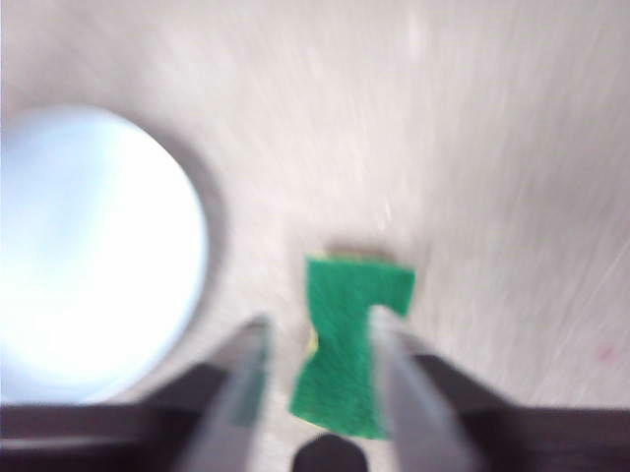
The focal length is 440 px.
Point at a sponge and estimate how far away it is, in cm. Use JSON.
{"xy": [333, 397], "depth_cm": 25.7}
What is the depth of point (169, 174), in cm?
31.6
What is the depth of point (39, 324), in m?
0.312
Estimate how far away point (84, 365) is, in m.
0.301
